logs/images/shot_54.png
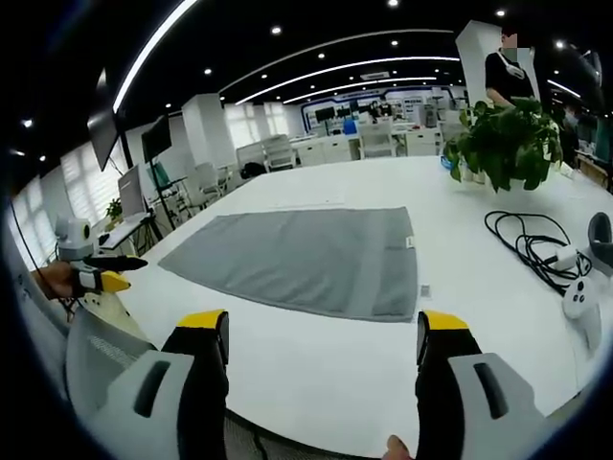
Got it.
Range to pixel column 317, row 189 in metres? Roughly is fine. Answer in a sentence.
Relative to the camera, pixel column 317, row 189 sits at a depth of 0.8 m.

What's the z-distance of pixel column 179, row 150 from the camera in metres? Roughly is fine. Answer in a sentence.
From where the picture was taken, pixel column 179, row 150 is about 4.1 m away.

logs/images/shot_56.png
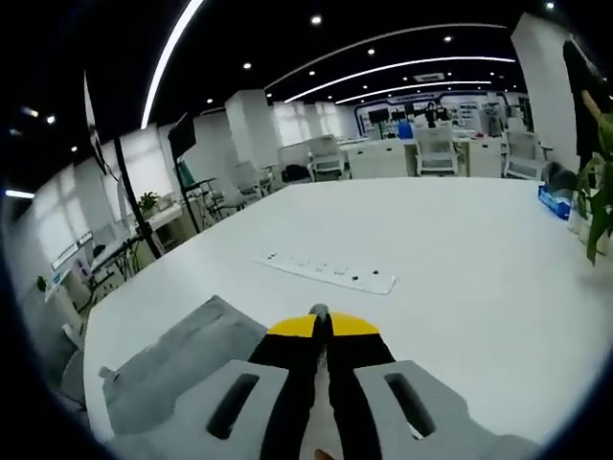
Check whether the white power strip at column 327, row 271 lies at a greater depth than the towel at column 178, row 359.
Yep.

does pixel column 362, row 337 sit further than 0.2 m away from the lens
Nope.

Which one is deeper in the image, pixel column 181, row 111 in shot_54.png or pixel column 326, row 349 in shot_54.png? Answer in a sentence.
Given pixel column 326, row 349 in shot_54.png and pixel column 181, row 111 in shot_54.png, the farther one from the lens is pixel column 181, row 111 in shot_54.png.

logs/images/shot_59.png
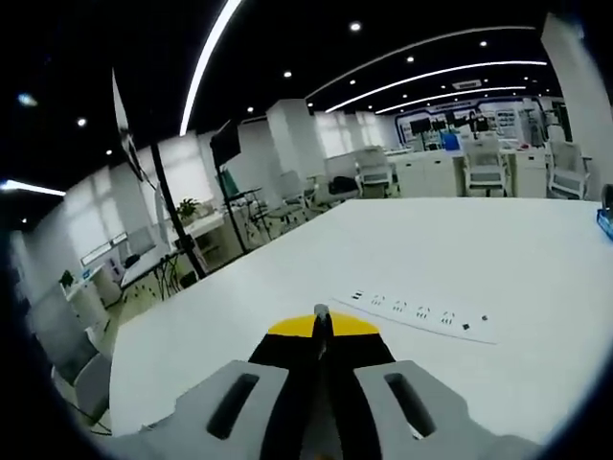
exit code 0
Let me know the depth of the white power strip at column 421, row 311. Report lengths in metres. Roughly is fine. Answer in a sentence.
The distance from the camera to the white power strip at column 421, row 311 is 0.3 m.

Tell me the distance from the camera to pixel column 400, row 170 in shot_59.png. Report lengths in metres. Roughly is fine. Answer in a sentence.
Seen from the camera, pixel column 400, row 170 in shot_59.png lies at a depth of 2.4 m.

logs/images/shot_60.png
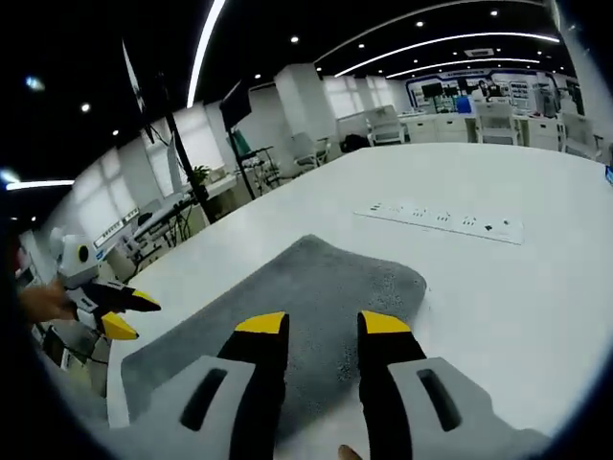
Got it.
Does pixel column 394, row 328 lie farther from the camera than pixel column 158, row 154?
Nope.

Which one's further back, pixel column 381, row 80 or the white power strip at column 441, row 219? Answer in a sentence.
Between pixel column 381, row 80 and the white power strip at column 441, row 219, the more distant from the lens is pixel column 381, row 80.

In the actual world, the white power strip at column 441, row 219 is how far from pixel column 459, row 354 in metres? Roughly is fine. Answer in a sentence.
The straight-line distance between the white power strip at column 441, row 219 and pixel column 459, row 354 is 0.2 m.

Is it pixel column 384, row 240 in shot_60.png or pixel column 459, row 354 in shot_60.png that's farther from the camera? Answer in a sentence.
Between pixel column 384, row 240 in shot_60.png and pixel column 459, row 354 in shot_60.png, the greater distance from the camera belongs to pixel column 384, row 240 in shot_60.png.

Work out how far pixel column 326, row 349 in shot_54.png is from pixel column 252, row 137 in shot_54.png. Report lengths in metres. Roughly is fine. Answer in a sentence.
Going straight from pixel column 326, row 349 in shot_54.png to pixel column 252, row 137 in shot_54.png covers 6.6 m.

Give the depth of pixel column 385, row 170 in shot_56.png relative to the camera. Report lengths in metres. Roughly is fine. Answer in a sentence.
Looking through the camera, pixel column 385, row 170 in shot_56.png is about 2.4 m away.

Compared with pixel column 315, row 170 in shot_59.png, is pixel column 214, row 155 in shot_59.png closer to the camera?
Yep.

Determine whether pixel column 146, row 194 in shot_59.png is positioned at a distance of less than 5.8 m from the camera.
Yep.

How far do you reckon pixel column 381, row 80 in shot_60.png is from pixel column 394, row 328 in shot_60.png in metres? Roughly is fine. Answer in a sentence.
distance from pixel column 381, row 80 in shot_60.png to pixel column 394, row 328 in shot_60.png is roughly 7.6 m

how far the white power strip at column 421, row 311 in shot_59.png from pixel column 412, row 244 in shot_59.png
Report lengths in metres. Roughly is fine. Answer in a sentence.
Measured in 3D, the distance from the white power strip at column 421, row 311 in shot_59.png to pixel column 412, row 244 in shot_59.png is 0.2 m.

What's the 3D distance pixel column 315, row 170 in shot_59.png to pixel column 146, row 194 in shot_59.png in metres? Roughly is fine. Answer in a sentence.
The actual distance between pixel column 315, row 170 in shot_59.png and pixel column 146, row 194 in shot_59.png is close to 3.9 m.

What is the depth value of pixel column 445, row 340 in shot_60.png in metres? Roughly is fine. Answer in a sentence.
The range from the camera to pixel column 445, row 340 in shot_60.png is 0.1 m.

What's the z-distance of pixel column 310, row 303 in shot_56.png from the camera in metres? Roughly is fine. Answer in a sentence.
The camera depth at pixel column 310, row 303 in shot_56.png is 0.3 m.

